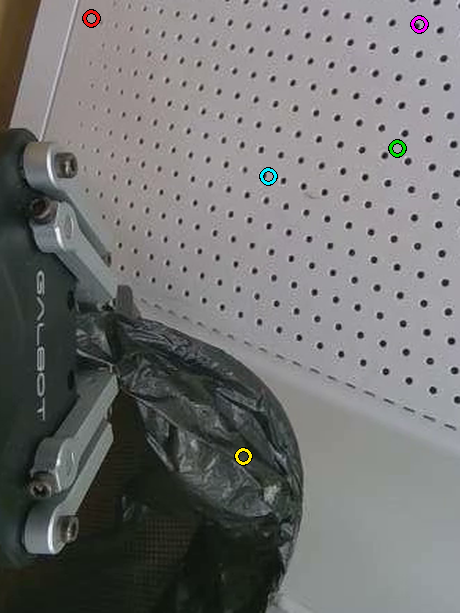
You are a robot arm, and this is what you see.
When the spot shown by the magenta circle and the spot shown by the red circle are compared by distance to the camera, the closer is the spot shown by the magenta circle.
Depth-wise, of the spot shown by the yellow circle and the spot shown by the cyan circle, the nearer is the spot shown by the yellow circle.
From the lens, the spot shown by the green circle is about 356 millimetres away.
